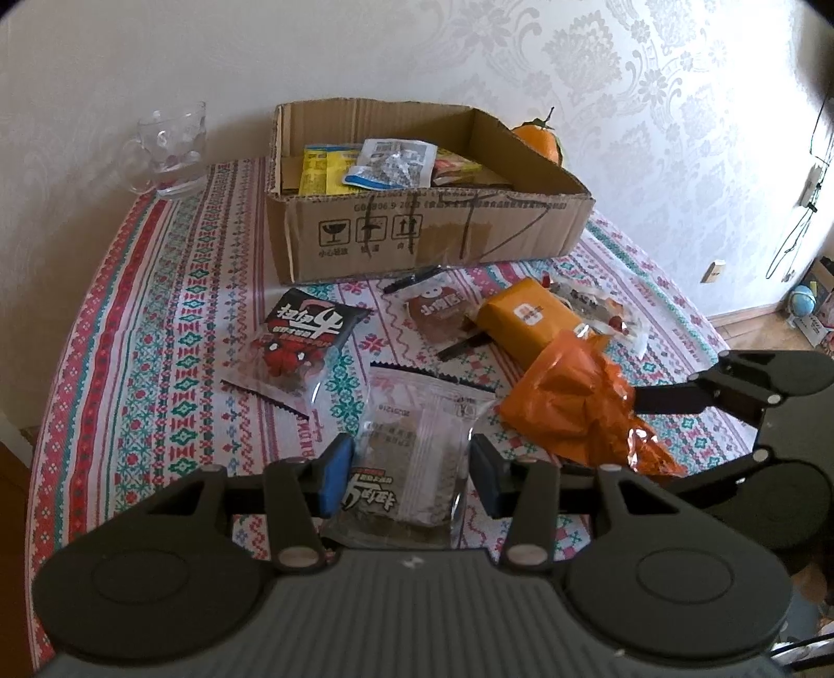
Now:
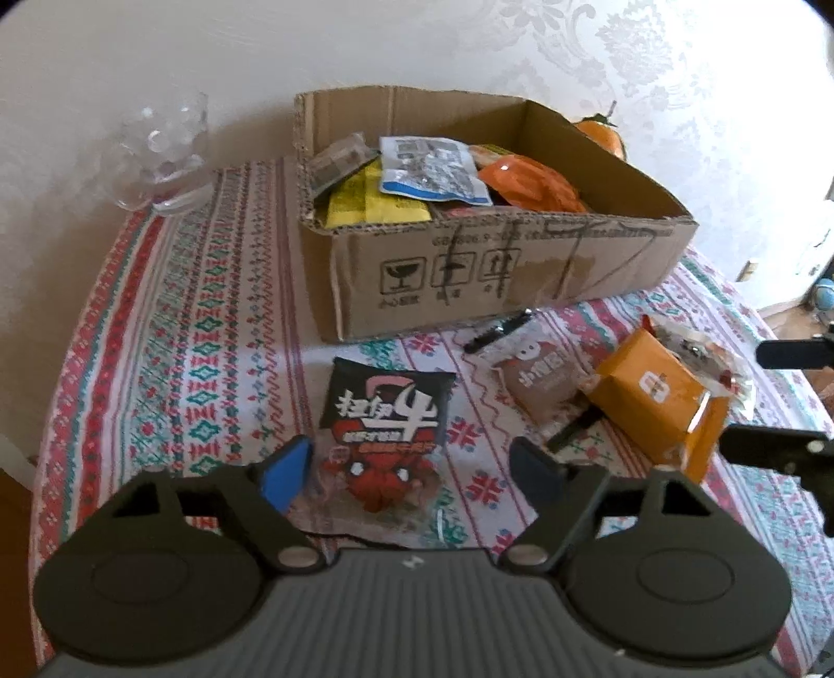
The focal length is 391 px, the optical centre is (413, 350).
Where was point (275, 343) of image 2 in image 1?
[247, 286]
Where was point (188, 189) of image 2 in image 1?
[187, 179]
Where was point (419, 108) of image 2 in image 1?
[378, 117]
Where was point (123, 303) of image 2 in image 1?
[133, 260]
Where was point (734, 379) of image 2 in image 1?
[626, 325]
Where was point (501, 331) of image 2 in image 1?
[414, 279]
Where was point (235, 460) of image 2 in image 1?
[210, 357]
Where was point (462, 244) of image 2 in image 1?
[375, 210]
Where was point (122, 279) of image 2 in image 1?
[132, 245]
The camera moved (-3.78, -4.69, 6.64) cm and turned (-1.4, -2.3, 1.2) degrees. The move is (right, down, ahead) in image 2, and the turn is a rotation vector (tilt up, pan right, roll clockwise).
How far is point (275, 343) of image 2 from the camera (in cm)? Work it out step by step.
Match in image 1: (247, 286)
Lens distortion: too large to triangulate
Depth ≈ 19.8 cm
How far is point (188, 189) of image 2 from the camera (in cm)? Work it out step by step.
Match in image 1: (187, 179)
Lens distortion: too large to triangulate
Depth ≈ 28.8 cm
